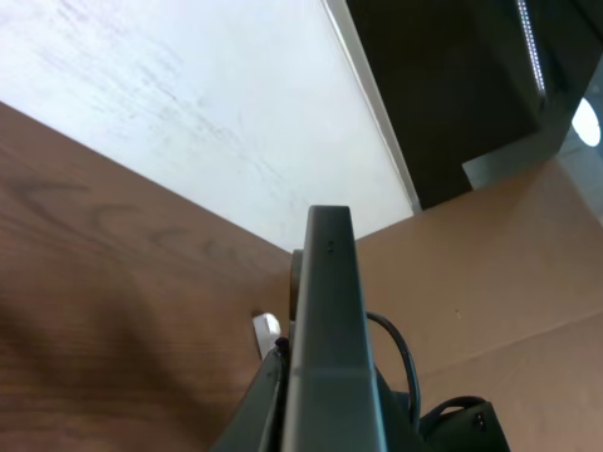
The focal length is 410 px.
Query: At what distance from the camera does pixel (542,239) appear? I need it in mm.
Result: 1004 millimetres.
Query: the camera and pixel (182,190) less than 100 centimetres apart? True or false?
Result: True.
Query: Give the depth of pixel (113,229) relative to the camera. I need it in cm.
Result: 55.0 centimetres.
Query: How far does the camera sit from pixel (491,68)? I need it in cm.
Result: 68.2 centimetres.
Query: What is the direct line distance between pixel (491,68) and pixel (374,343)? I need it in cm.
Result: 75.3 centimetres.
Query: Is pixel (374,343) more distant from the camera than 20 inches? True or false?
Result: True.
